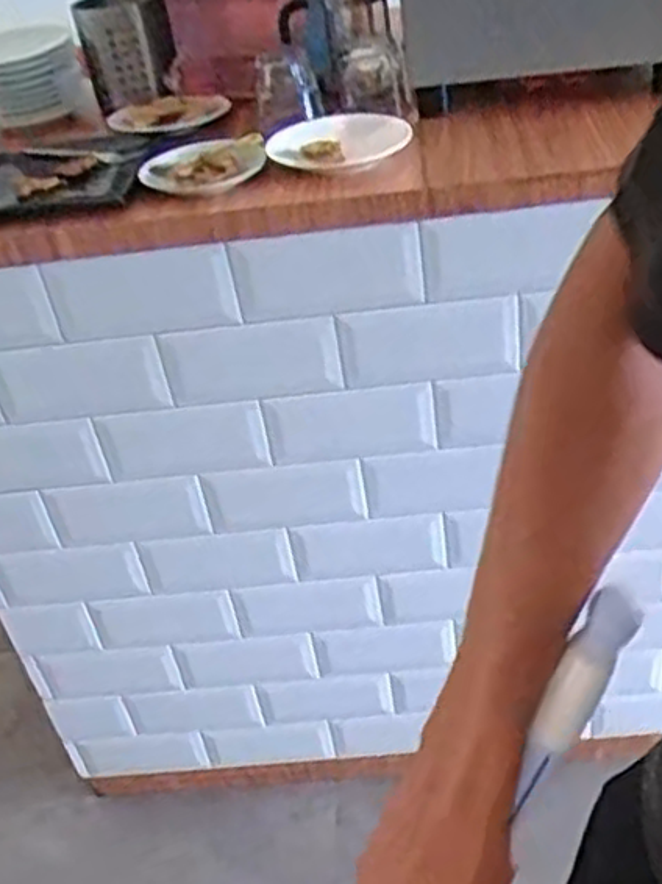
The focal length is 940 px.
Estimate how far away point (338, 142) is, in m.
1.02
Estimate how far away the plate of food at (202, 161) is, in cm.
103.5
